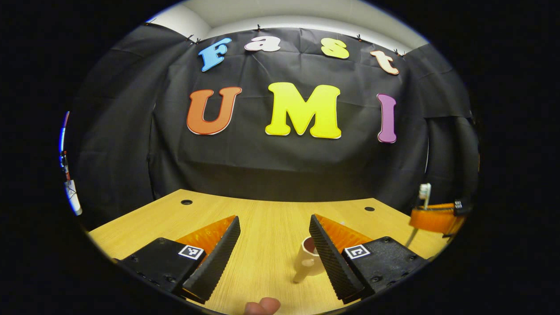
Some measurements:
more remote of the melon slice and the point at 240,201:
No melon slice in view.
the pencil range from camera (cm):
Pencil not visible.
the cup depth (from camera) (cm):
18
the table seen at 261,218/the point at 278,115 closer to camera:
table seen at 261,218
